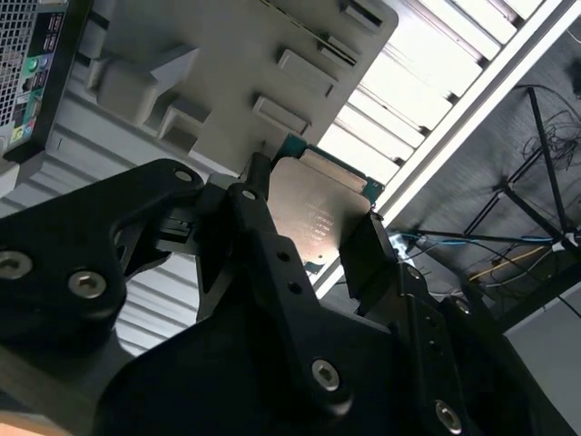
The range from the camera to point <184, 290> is 48.0 centimeters.
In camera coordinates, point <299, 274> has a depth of 8.2 centimeters.
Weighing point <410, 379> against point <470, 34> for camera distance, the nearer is point <410, 379>.
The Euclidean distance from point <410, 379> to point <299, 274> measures 3.2 centimeters.
